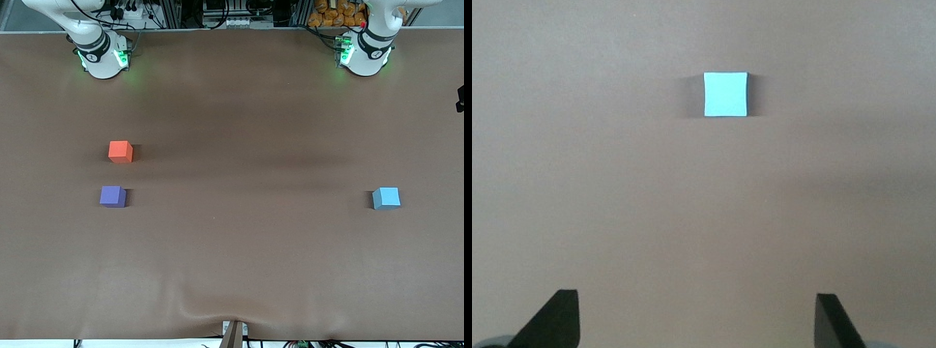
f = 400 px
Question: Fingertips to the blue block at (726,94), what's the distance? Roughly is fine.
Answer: 0.43 m

